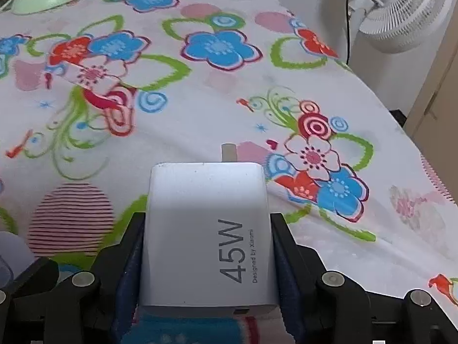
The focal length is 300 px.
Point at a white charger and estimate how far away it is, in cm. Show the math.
Position in the image: (208, 241)
Edges: (144, 234), (271, 228)
Apparent size = √((271 − 144)² + (234 − 228)²) = 127 px
Actual size ≈ 4.4 cm
Distance = focal length × actual size / apparent size = 300 × 4.4 / 127 = 10.4 cm
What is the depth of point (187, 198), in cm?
10.8
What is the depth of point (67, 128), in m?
0.22
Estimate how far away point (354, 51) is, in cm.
86.2
